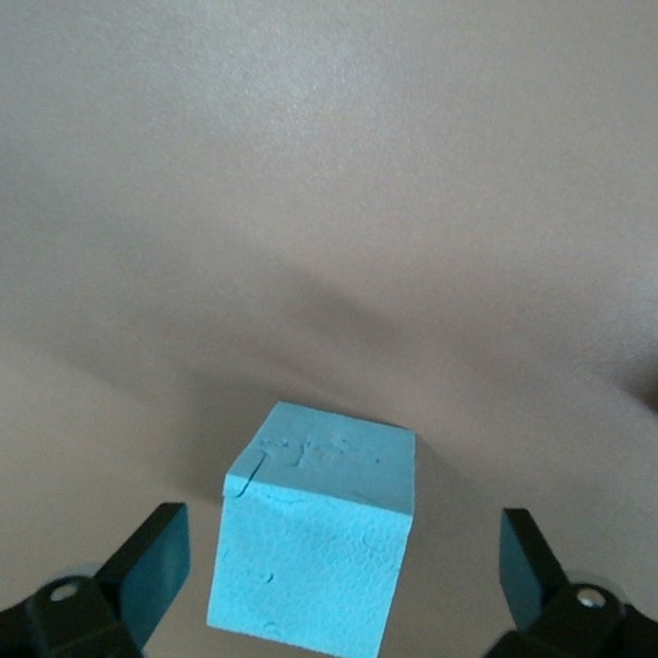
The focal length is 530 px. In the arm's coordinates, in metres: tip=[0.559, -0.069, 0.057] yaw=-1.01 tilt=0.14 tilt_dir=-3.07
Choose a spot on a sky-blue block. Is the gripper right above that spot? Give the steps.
Sky-blue block: pixel (318, 551)
Where the gripper would land: (345, 534)
Error right in the image ≈ -0.008 m
Error up in the image ≈ -0.007 m
Image right, in the arm's axes = (cos(yaw), sin(yaw)) = (cos(-1.01), sin(-1.01)) = (0.532, -0.847)
Image up, in the arm's axes = (-sin(yaw), cos(yaw)) = (0.847, 0.532)
Move = error right * image right + error up * image up = -0.008 * (0.532, -0.847) + (-0.007) * (0.847, 0.532) = (-0.010, 0.003) m
Target = tip + move = (0.559, -0.069) + (-0.010, 0.003) = (0.549, -0.066) m
Length of the move = sqrt((-0.010)^2 + 0.003^2) = 0.010 m
Lined up (within 0.02 m)? 0.010 < 0.02, so yes
